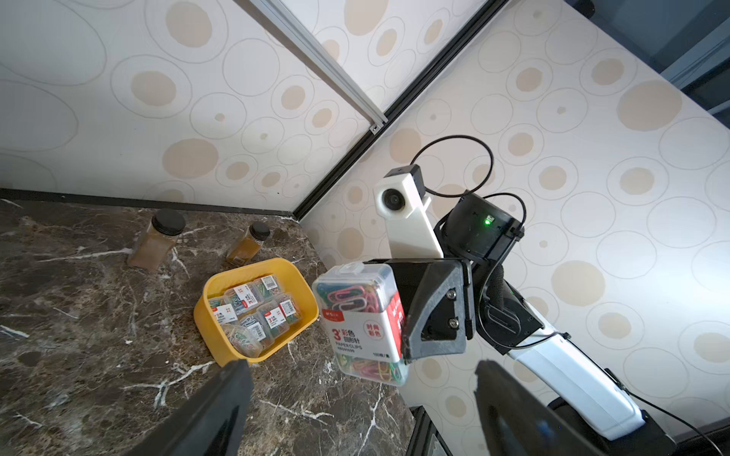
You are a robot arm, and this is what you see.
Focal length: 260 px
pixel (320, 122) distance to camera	27.1 inches.
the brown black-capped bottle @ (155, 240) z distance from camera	15.7 inches.
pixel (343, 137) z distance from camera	31.6 inches.
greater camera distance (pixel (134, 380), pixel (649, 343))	Pixel (649, 343).
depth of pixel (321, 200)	37.3 inches.
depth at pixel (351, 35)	21.0 inches.
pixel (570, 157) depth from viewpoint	24.9 inches.
